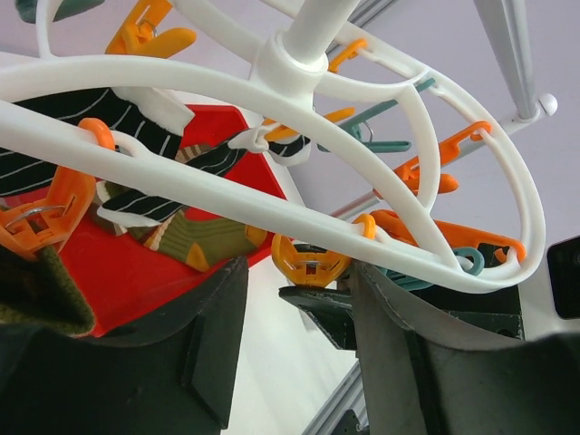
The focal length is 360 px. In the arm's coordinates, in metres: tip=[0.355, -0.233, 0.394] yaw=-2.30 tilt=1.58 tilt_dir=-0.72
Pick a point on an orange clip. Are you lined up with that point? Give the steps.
Orange clip: pixel (310, 262)
Where the gripper would land if it went straight down: (23, 405)
Offset right in the image ≈ 0.016 m
Offset up in the image ≈ 0.010 m
Image right, in the arm's axes = (cos(yaw), sin(yaw)) = (cos(-2.30), sin(-2.30)) = (-0.666, -0.746)
Image up, in the arm's axes = (-sin(yaw), cos(yaw)) = (0.746, -0.666)
Move = offset right × image right + offset up × image up = 0.016 × (-0.666, -0.746) + 0.010 × (0.746, -0.666) = (-0.003, -0.019) m
Goal = tip + move = (0.355, -0.233) + (-0.003, -0.019) = (0.352, -0.252) m
Length of the move = √((-0.003)² + (-0.019)²) = 0.019 m
Lined up (within 0.02 m)? 0.019 < 0.02, so yes
